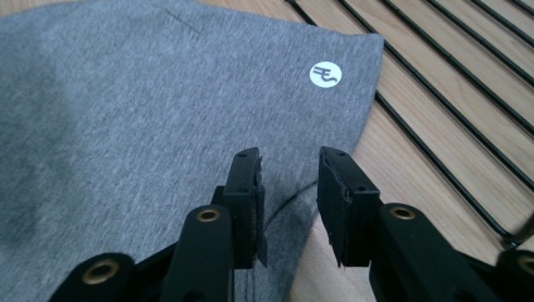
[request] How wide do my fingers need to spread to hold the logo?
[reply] 1.8 centimetres
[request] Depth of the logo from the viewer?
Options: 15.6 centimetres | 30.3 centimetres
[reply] 15.6 centimetres
